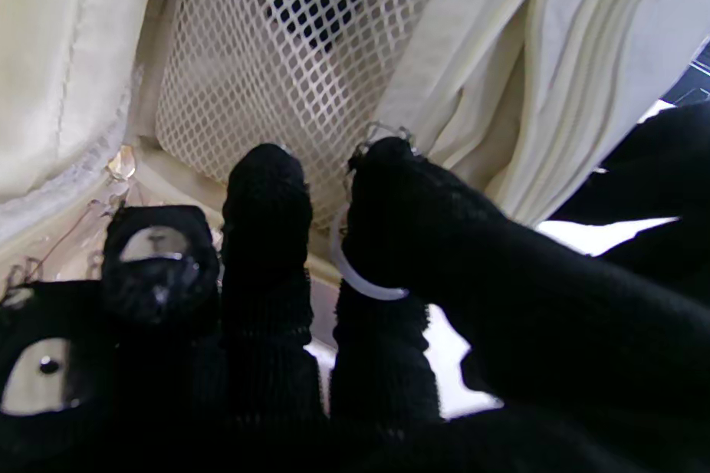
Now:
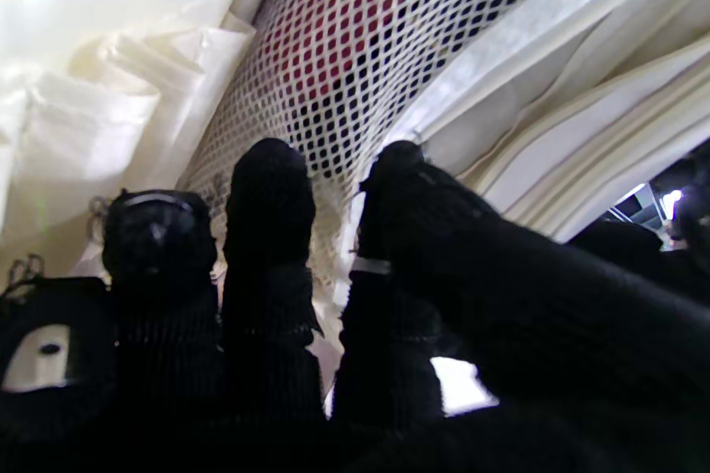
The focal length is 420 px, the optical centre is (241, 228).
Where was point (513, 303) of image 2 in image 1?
on the gripper
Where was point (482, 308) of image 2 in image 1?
on the gripper
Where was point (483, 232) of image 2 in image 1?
on the gripper
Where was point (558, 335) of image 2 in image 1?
on the gripper
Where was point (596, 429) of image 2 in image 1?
on the gripper
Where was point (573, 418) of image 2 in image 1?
on the gripper
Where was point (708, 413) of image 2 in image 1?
on the gripper
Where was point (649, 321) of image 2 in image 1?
on the gripper
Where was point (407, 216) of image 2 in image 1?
on the gripper
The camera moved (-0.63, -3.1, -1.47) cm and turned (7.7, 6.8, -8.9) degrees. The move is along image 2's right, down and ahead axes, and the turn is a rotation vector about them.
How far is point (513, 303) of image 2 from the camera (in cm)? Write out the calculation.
In image 1: it moves with the camera, so can't triangulate
Depth by eye ~ 6.1 cm
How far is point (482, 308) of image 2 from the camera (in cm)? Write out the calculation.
In image 1: it moves with the camera, so can't triangulate
Depth by eye ~ 6.5 cm
